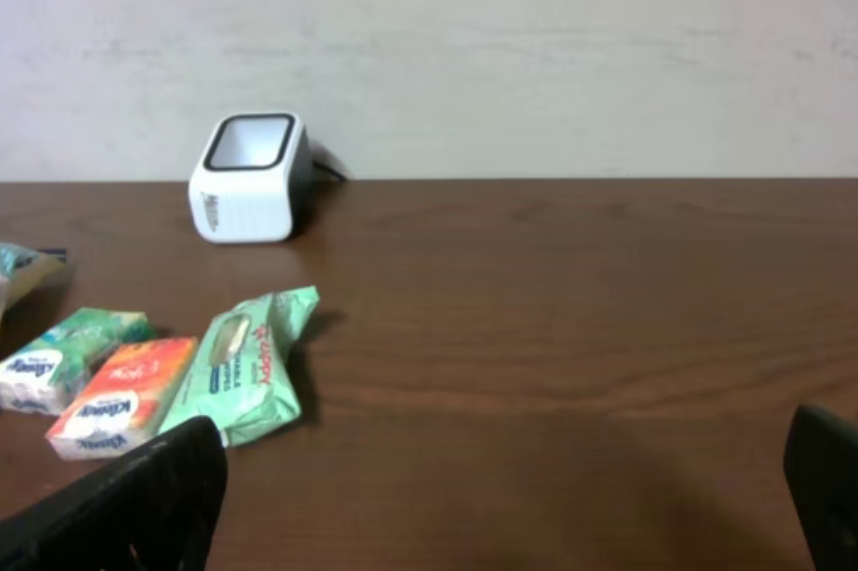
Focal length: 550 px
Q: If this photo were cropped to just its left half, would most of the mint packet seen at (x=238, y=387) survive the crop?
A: Yes
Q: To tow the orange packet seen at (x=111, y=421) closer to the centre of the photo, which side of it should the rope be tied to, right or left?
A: Right
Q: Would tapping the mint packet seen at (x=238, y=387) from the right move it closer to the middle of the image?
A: No
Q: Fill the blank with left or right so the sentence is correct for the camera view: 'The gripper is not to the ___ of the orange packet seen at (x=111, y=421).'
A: Left
